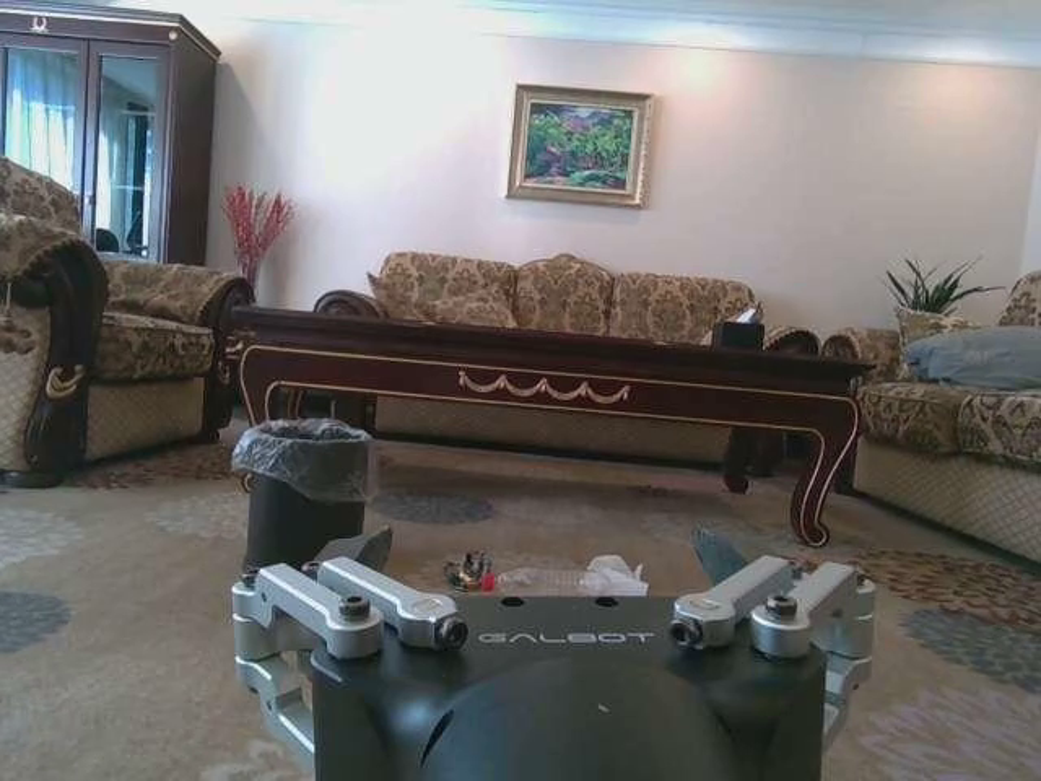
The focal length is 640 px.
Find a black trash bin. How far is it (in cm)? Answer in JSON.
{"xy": [309, 472], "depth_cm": 114.9}
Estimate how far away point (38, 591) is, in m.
1.032
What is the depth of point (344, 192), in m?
3.856
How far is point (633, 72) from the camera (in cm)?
372.3
